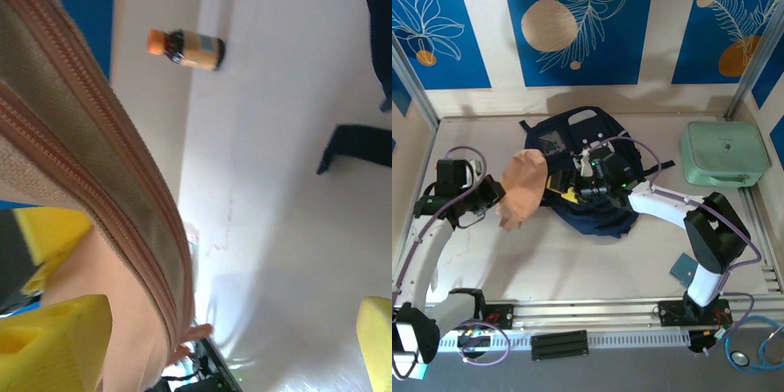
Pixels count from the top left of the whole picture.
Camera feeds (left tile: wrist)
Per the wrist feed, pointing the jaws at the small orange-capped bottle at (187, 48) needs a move up.
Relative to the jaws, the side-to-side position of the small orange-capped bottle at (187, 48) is 62 mm to the left.
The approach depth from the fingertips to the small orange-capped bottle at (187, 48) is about 393 mm.
